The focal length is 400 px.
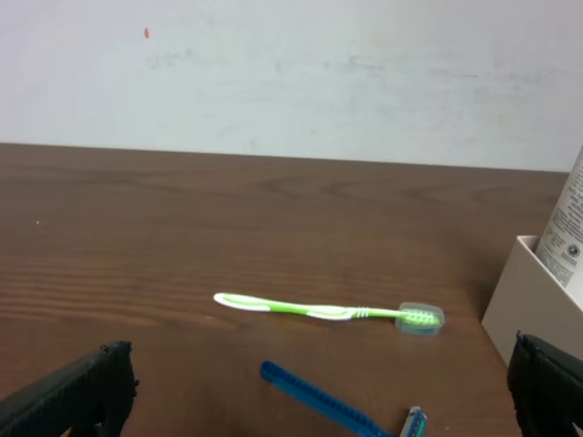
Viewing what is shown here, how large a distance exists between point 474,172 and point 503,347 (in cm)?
37.0

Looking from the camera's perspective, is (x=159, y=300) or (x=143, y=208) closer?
(x=159, y=300)

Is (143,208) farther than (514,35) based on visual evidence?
No

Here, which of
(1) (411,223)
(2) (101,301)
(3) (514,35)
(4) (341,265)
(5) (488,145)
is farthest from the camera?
(5) (488,145)

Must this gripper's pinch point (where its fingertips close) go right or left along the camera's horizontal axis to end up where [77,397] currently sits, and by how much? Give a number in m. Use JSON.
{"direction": "left", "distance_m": 0.045}

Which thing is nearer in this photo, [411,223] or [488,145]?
[411,223]

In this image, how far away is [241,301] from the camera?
13.52 inches

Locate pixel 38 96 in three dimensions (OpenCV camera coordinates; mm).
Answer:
(-360, -174, 580)

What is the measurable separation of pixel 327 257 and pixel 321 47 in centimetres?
30.0

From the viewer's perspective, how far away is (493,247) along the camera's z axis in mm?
431

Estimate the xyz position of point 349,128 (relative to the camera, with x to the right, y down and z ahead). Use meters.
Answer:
(0.087, -0.136, 0.590)

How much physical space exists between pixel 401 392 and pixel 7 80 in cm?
64.1

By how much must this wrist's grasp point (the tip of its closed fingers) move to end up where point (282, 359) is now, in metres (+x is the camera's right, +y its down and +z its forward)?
(-0.011, 0.073, 0.202)

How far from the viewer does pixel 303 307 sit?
0.333m

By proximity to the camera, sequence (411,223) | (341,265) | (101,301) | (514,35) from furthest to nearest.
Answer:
(514,35), (411,223), (341,265), (101,301)

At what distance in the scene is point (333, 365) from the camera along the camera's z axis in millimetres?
292

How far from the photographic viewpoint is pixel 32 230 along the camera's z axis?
43.1 cm

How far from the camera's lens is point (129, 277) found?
14.64 inches

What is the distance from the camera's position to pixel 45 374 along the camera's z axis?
283 millimetres

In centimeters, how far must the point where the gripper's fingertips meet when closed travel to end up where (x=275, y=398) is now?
19.6

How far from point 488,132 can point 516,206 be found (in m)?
0.139

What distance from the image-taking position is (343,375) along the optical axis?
0.934 feet

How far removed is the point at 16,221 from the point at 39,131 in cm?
22.5

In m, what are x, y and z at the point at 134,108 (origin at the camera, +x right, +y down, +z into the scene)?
(-0.227, -0.159, 0.585)

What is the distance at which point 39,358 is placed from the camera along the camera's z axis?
29.4 centimetres

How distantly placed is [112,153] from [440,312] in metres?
0.515

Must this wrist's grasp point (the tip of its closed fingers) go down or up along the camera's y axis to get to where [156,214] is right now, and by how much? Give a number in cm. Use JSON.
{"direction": "up", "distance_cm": 3.9}
